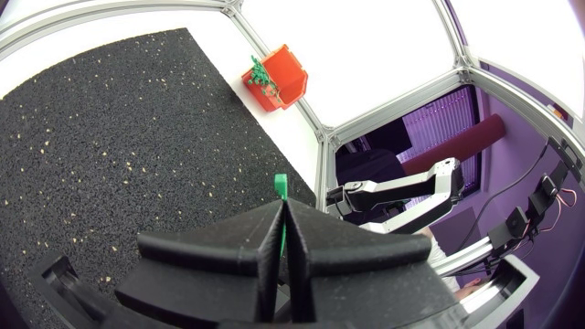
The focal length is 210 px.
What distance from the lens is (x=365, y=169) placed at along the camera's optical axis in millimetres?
1136

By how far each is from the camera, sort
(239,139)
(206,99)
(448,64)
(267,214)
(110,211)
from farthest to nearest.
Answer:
1. (448,64)
2. (239,139)
3. (206,99)
4. (110,211)
5. (267,214)

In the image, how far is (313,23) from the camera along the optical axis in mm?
677

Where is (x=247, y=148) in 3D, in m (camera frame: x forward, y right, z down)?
(0.426, -0.076, -0.001)

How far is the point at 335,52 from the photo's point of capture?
0.725 metres

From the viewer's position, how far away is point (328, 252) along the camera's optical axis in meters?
0.038

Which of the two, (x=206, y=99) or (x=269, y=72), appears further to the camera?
(x=269, y=72)

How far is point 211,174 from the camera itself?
0.316 metres

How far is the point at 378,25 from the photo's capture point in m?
0.625

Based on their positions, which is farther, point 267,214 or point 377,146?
point 377,146

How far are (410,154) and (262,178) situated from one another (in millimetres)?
2957

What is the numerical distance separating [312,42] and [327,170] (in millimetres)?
488

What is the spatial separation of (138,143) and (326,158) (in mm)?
648

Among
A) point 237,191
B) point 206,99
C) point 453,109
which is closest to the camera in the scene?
point 237,191

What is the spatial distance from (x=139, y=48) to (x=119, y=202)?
261mm

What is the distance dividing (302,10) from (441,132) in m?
2.820

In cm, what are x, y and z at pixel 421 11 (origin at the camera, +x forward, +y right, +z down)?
(53.8, 53.6, -53.6)

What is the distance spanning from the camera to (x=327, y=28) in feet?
2.229

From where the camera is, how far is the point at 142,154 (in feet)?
0.732

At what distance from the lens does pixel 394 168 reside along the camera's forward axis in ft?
3.644

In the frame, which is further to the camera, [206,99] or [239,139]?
[239,139]

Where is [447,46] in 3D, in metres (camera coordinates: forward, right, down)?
(0.581, 0.679, -0.428)

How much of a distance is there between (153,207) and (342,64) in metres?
0.776
